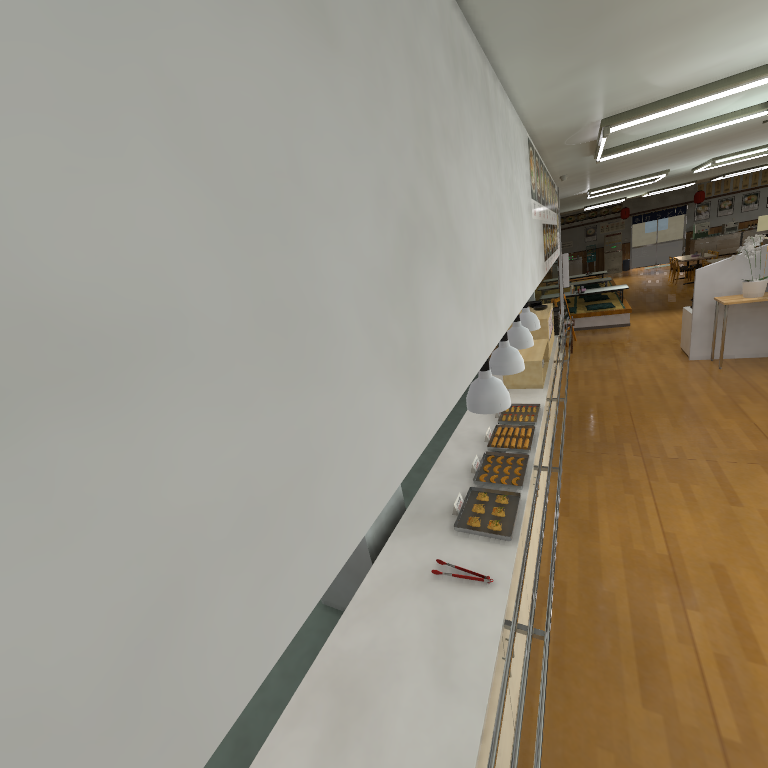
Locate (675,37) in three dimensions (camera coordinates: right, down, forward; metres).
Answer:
(1.203, -1.429, 1.444)

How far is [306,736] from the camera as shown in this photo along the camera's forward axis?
1.165 m

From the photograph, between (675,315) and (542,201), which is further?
(675,315)

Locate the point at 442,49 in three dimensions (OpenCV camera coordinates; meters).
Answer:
(0.144, -0.824, 0.862)

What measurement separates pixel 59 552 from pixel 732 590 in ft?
10.132

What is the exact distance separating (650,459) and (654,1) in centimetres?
329.2

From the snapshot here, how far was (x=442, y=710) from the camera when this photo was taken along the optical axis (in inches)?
45.58

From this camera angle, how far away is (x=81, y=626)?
0.738 ft

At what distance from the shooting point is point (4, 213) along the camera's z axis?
19.8 centimetres

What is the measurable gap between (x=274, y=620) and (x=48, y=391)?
29.8 cm

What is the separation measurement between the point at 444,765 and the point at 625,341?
722.5cm

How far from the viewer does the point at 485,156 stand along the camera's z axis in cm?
124.2

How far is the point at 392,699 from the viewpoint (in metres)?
1.215

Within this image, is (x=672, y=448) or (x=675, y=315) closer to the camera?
(x=672, y=448)

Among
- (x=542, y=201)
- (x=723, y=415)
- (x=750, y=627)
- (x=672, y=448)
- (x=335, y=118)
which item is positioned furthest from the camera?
(x=723, y=415)

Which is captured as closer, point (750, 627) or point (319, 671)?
point (319, 671)

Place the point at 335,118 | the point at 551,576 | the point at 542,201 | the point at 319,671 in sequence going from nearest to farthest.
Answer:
the point at 335,118
the point at 319,671
the point at 551,576
the point at 542,201

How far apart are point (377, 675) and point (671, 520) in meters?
2.503

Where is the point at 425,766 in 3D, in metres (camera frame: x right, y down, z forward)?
(0.123, 1.135, 1.038)

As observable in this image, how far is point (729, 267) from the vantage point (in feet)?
15.103

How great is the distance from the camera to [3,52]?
199 millimetres

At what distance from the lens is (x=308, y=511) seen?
1.349 ft

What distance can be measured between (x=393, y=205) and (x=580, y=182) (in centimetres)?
646.3
